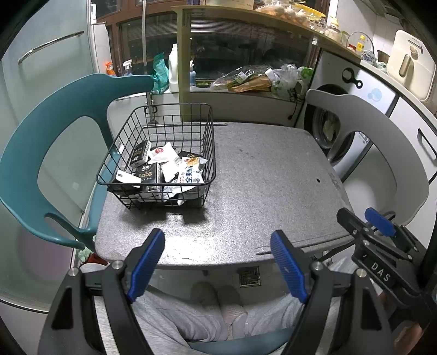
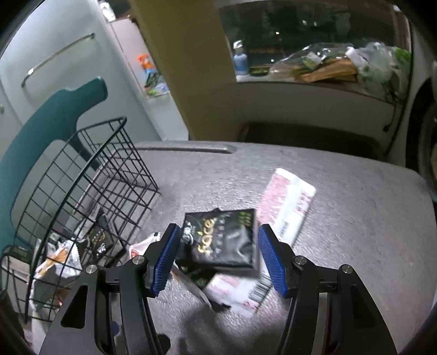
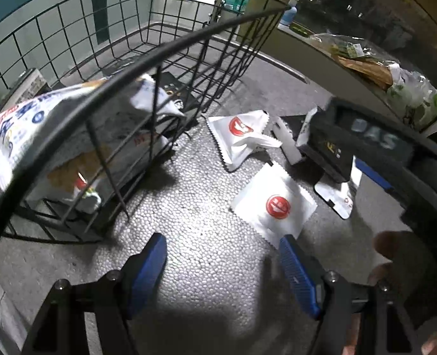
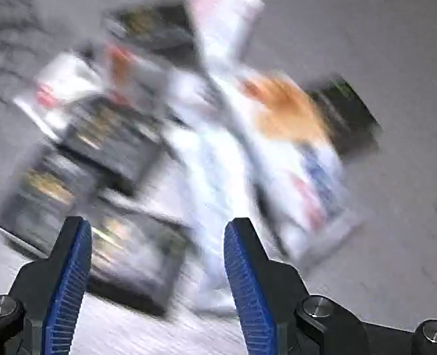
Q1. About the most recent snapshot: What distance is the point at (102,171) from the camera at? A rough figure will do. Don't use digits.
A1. Twenty-four centimetres

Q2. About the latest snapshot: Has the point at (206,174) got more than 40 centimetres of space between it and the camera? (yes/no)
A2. No

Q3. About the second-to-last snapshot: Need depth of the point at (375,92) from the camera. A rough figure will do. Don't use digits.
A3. Fifty-six centimetres

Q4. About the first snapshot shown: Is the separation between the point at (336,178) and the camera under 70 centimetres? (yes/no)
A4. Yes

